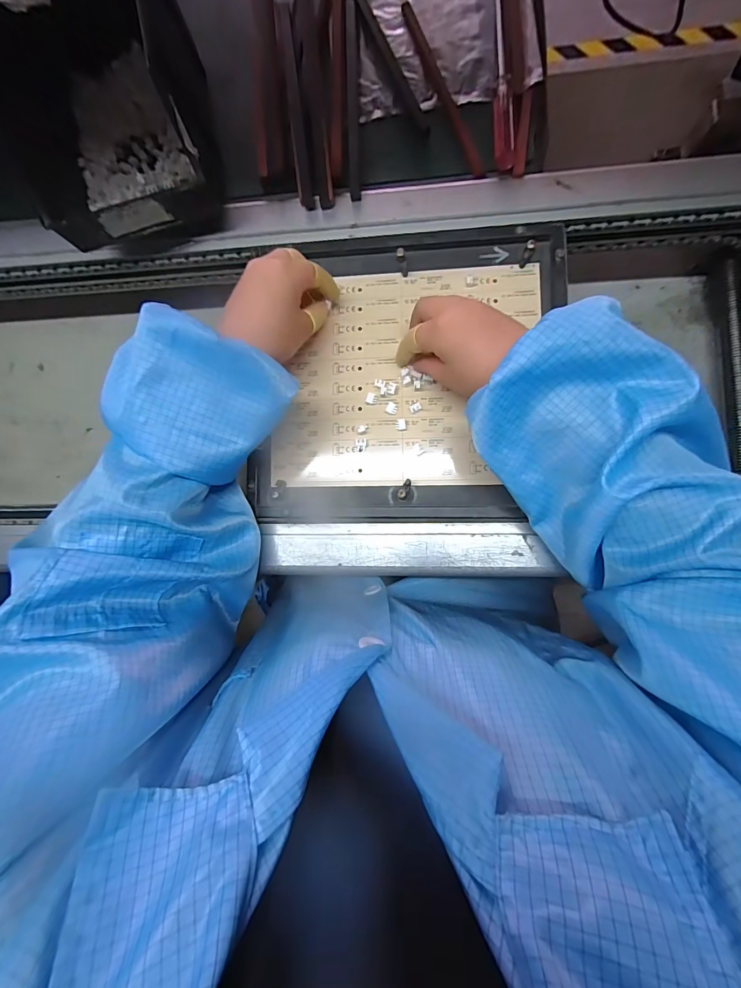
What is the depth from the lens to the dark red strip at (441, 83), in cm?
36.5
